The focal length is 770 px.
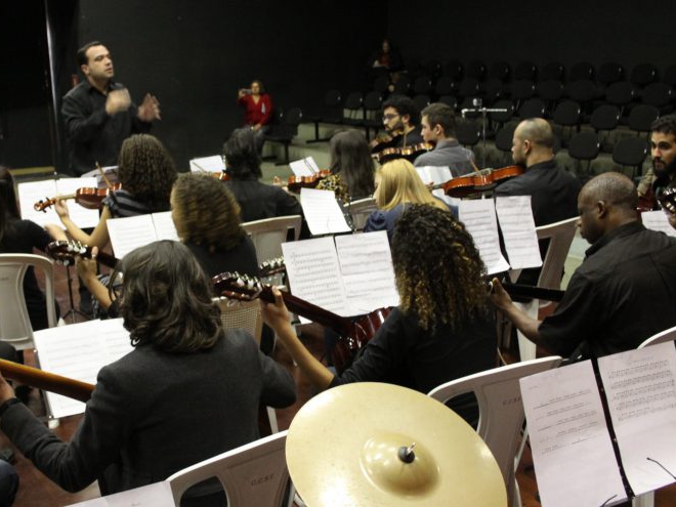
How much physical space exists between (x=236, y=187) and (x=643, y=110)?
5.75 meters

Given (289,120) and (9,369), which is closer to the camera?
(9,369)

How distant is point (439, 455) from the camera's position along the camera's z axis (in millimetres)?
1599

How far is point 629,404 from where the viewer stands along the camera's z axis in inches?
83.8

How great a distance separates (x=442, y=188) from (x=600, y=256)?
2.10 m

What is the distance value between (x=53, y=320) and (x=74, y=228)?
2.03 feet

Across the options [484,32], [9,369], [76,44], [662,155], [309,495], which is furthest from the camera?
[484,32]

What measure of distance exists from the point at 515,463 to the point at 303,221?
10.1ft

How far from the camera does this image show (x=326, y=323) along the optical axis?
3.03 m

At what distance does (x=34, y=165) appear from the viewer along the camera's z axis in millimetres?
11297

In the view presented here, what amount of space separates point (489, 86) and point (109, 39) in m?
5.16

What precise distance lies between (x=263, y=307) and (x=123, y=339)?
1.51ft

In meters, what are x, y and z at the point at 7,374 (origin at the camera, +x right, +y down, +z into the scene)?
(-0.92, 0.34, 2.08)

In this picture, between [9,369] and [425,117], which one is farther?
[425,117]

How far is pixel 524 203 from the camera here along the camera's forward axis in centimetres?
391

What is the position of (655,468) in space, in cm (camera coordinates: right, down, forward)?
(85, 58, 217)

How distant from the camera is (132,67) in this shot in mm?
10639

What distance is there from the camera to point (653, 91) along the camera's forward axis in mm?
8879

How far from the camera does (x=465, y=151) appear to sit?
5.37 meters

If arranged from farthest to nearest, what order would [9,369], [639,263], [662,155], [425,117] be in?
1. [425,117]
2. [662,155]
3. [639,263]
4. [9,369]

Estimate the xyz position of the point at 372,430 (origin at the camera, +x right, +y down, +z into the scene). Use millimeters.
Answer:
(69, 362, 1587)

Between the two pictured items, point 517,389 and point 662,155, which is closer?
point 517,389

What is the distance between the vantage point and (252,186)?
4.31 m
